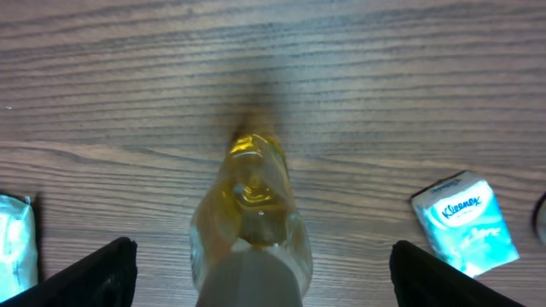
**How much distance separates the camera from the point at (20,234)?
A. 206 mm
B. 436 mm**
A

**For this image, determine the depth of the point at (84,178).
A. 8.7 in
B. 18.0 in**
A

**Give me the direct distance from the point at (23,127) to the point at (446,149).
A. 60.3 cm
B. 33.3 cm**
B

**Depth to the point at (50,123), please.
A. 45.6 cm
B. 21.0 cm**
B

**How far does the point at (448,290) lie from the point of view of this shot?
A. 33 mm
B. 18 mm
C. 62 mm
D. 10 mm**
C

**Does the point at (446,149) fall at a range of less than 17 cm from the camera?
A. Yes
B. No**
B

